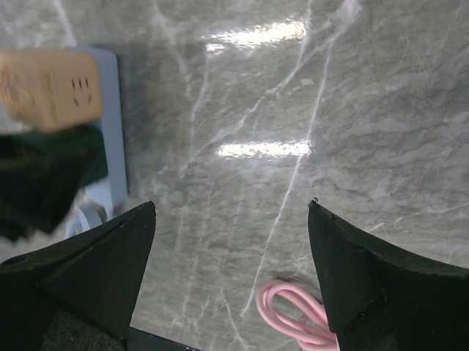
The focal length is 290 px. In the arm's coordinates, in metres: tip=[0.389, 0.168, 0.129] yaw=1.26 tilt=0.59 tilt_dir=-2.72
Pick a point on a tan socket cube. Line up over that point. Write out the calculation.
Tan socket cube: pixel (49, 85)
Spot straight below the gripper: (290, 141)
Error right in the image ~ -0.165 m
Error up in the image ~ 0.048 m
Image right, in the arm's axes = (cos(yaw), sin(yaw)) = (cos(1.26), sin(1.26)) = (0.306, 0.952)
Image up, in the arm's axes = (-sin(yaw), cos(yaw)) = (-0.952, 0.306)
Move = error right * image right + error up * image up = -0.165 * (0.306, 0.952) + 0.048 * (-0.952, 0.306) = (-0.096, -0.142) m
Goal = tip + move = (0.389, 0.168) + (-0.096, -0.142) = (0.293, 0.026) m
Length of the move = sqrt((-0.096)**2 + (-0.142)**2) = 0.171 m
Lined up to begin with (within 0.02 m)? 0.171 >= 0.02, so no
